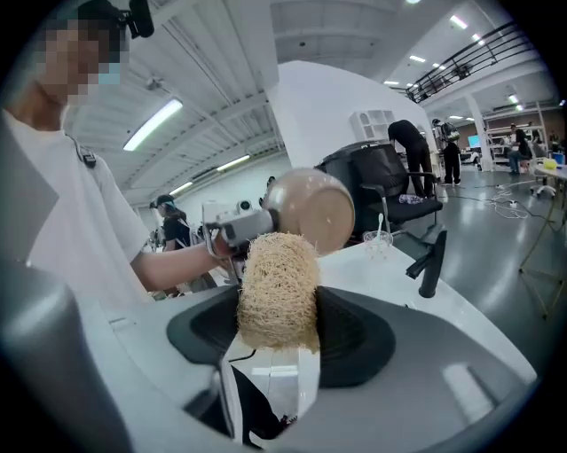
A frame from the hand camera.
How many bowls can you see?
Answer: One
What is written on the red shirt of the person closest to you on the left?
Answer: The shirt of the person closest on the left is white, not red.
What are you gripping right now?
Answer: A tan, fibrous loofah-like scrubber
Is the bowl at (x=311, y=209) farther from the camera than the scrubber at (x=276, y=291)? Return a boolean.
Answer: True
